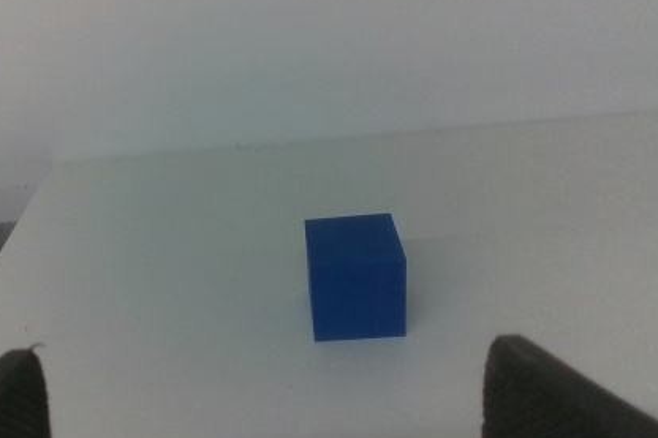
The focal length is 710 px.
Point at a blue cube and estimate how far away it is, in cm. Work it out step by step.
Pixel: (353, 244)
Edges: (353, 217), (361, 337)
Apparent size = √((361 - 353)² + (337 - 217)²) = 120 px
Real size ≈ 6.6 cm
Depth = focal length · real size / apparent size = 710 · 6.6 / 120 = 39.0 cm
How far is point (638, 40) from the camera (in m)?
0.58
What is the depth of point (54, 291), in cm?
47.5
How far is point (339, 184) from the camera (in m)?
0.56
